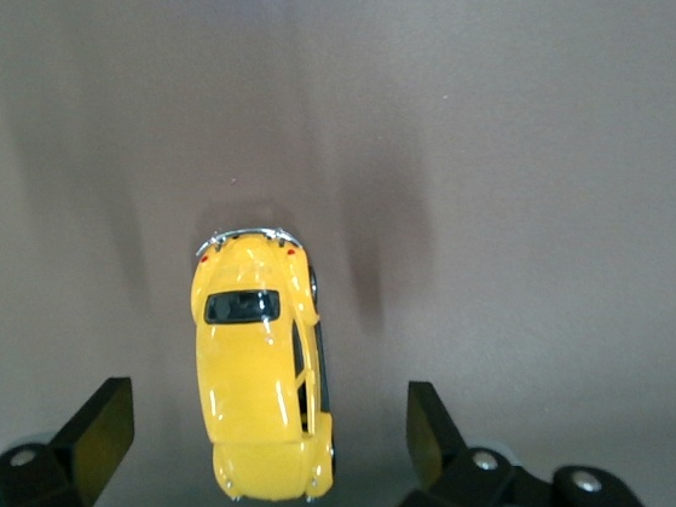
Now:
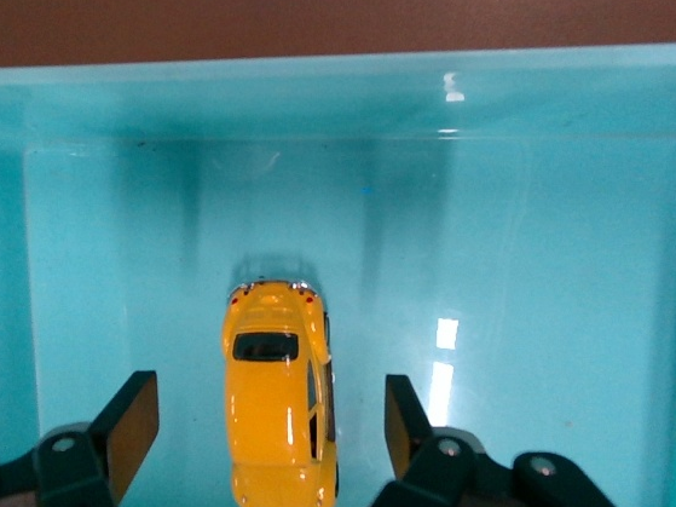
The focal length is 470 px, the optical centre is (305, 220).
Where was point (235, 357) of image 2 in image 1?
moved
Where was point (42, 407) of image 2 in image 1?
out of view
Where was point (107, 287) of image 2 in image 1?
out of view
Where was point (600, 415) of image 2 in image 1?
out of view
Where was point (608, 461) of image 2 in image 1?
out of view
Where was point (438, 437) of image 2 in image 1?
on the gripper
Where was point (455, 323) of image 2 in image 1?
out of view
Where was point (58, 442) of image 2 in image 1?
on the gripper
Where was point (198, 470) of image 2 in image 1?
out of view
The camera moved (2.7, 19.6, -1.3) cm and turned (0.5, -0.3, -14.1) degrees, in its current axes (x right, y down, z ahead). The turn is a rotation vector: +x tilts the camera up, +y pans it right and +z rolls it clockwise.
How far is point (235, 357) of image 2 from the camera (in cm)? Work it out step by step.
In image 1: it moved, so can't triangulate
Estimated depth ≈ 18.3 cm
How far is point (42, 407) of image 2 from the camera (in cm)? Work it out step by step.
In image 1: out of view, so can't triangulate
Estimated depth ≈ 23.7 cm
